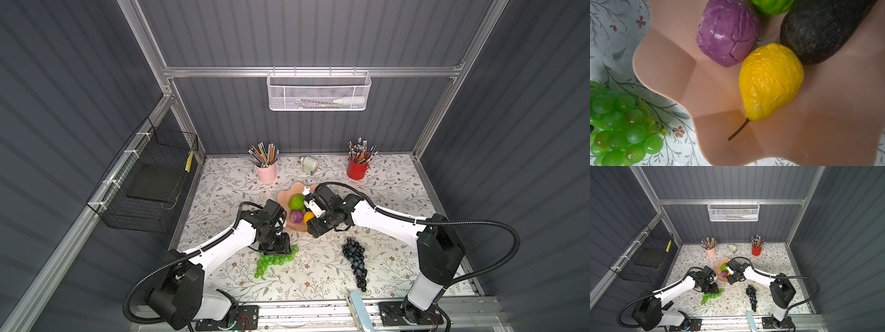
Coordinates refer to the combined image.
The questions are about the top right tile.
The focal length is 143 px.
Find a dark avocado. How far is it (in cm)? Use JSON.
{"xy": [830, 20], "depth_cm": 9.9}
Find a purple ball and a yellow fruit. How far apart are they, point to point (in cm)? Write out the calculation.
Purple ball: pixel (728, 28), depth ≈ 10.5 cm
Yellow fruit: pixel (771, 83), depth ≈ 10.4 cm
Difference across the image ≈ 4.9 cm
Depth difference = 10.5 − 10.4 = 0.1 cm
Total distance = √(difference across the image² + depth difference²) = √(4.9² + 0.1²) = 4.9 cm
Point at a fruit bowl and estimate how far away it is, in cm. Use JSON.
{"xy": [661, 65], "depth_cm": 13.0}
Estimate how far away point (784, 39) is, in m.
0.120
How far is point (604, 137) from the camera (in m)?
0.151
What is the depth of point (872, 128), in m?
0.108
